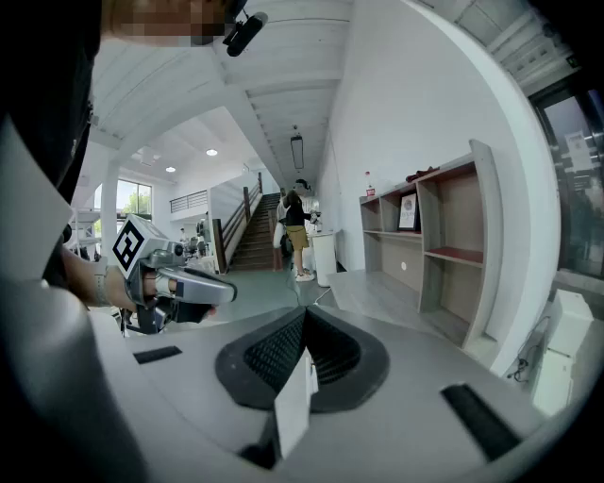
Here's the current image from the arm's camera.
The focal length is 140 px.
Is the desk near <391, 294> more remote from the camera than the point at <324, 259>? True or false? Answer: False.
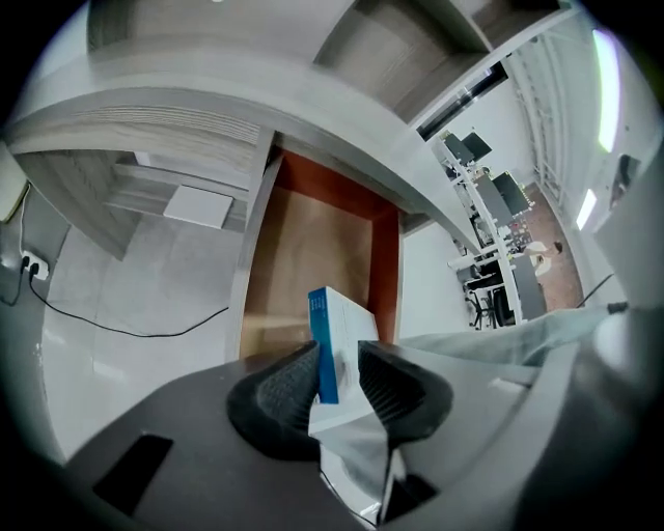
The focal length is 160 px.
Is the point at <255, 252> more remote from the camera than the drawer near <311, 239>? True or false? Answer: False.
